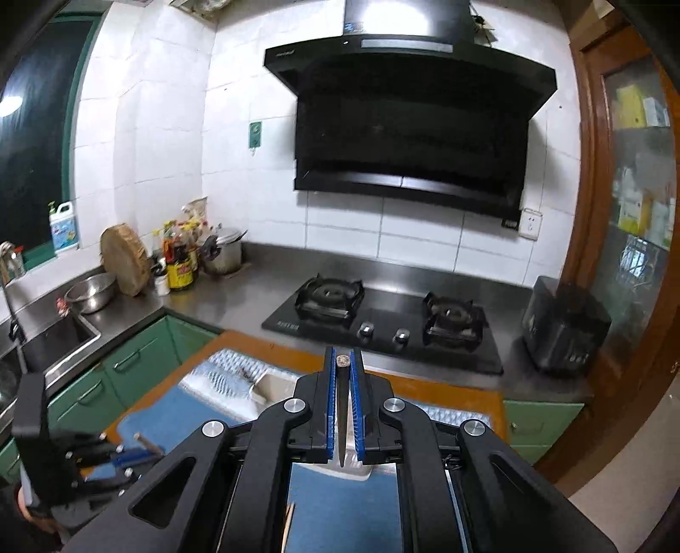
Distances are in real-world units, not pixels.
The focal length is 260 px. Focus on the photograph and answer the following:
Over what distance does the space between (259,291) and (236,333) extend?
1.044 ft

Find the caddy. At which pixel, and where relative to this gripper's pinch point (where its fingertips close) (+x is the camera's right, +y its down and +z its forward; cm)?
(276, 387), offset (-10.0, 12.0, 25.9)

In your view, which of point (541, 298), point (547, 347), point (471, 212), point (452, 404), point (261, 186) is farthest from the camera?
point (261, 186)

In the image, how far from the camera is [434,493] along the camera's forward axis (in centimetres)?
4.3

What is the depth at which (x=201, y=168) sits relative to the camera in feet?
3.845

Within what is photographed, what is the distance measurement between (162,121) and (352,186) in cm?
96.8

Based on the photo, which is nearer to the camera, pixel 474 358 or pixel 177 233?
pixel 474 358

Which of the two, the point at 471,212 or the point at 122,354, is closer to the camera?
the point at 122,354

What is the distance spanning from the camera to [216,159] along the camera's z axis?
3.697 ft

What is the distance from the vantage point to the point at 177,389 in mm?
478

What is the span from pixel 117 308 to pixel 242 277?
0.594 m

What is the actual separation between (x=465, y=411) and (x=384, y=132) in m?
0.891

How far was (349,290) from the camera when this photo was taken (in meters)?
0.939

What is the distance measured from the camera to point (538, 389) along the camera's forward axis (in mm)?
539

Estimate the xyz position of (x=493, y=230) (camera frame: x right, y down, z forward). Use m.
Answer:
(0.613, -0.235, 0.893)

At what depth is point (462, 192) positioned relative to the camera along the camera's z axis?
2.747ft

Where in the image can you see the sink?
[55,340]

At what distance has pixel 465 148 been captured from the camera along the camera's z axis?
739 millimetres

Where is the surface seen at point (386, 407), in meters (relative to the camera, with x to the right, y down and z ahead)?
(0.015, 0.038, 0.078)
